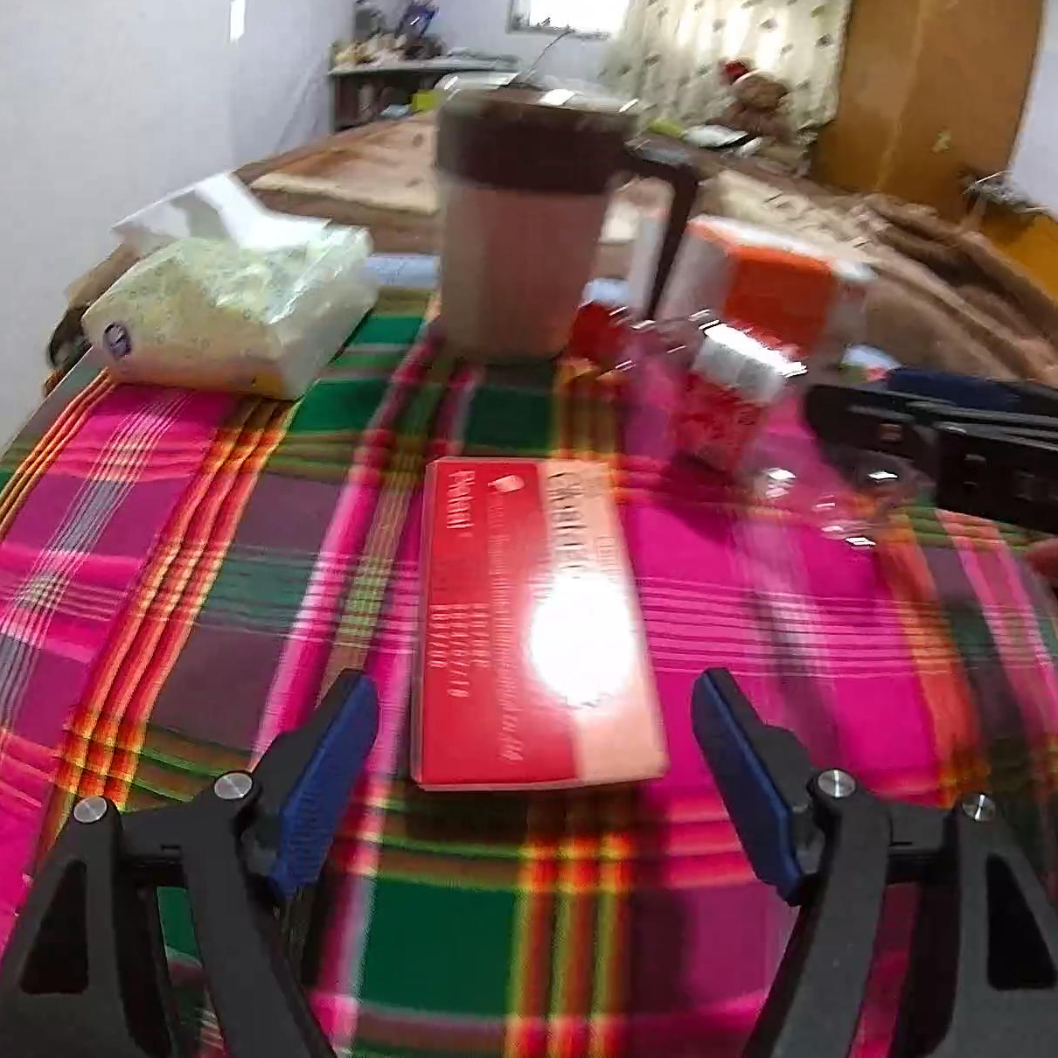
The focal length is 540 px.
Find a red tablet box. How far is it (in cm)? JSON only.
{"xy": [528, 622], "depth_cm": 13.8}
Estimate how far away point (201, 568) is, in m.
0.156
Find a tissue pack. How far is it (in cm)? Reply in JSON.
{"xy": [240, 316], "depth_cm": 18.1}
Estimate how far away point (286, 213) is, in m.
0.484
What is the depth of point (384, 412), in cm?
21.6
